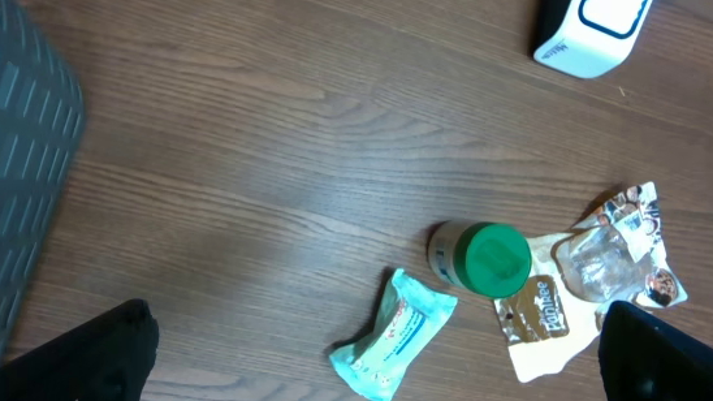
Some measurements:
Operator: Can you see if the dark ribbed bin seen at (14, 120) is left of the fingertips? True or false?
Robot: True
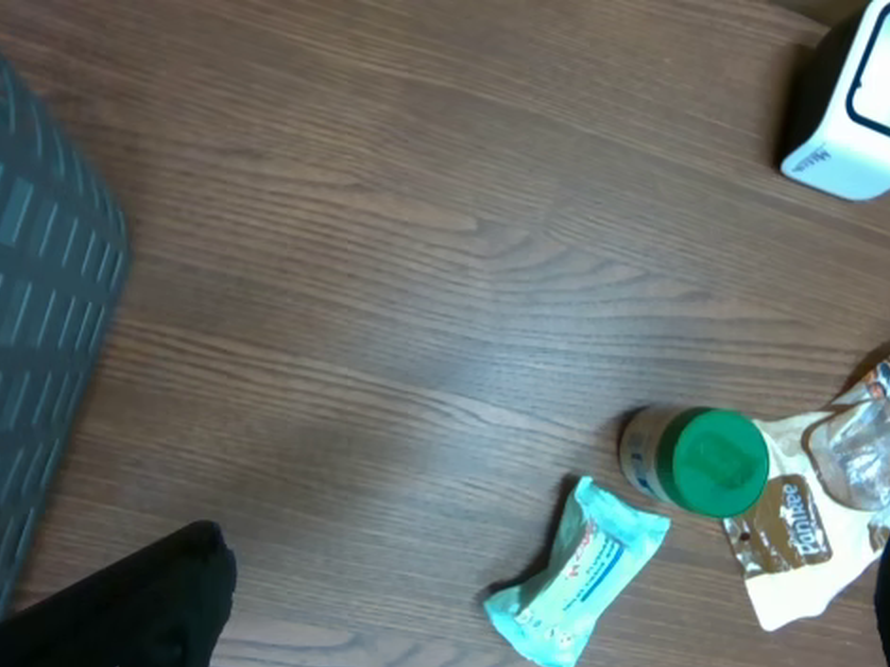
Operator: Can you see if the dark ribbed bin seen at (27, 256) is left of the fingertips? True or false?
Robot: True
